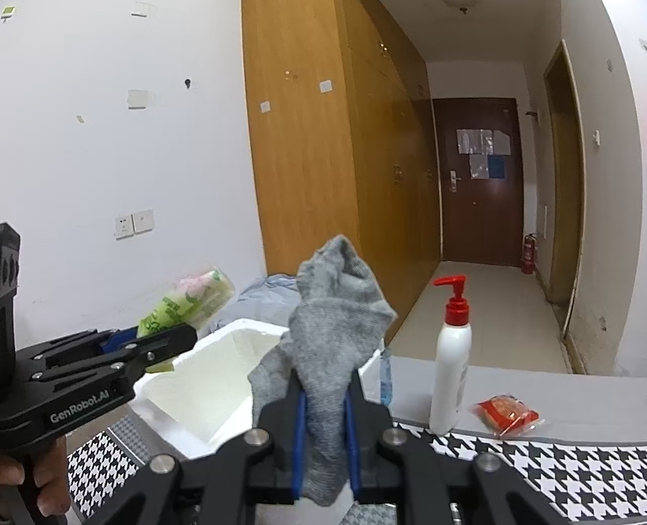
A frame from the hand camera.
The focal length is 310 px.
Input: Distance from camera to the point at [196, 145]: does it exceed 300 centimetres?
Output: No
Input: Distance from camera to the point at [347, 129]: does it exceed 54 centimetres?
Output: Yes
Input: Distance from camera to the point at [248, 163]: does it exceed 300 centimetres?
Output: No
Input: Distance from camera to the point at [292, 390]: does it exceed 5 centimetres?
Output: Yes
